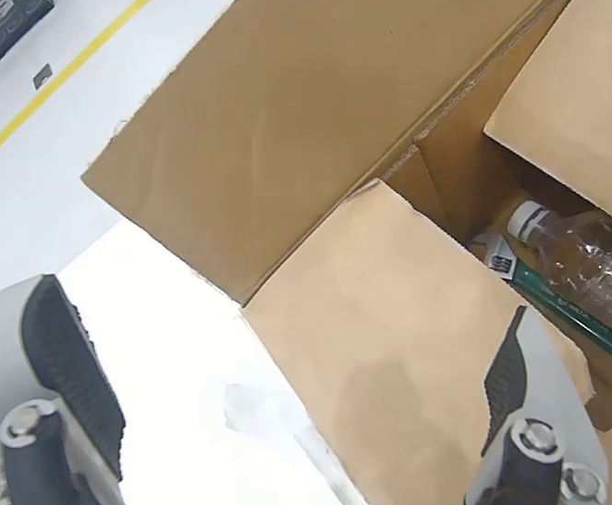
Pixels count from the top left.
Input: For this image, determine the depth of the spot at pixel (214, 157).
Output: 25.3cm
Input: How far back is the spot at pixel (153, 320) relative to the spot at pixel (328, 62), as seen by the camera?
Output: 27.5cm
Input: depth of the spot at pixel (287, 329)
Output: 27.6cm
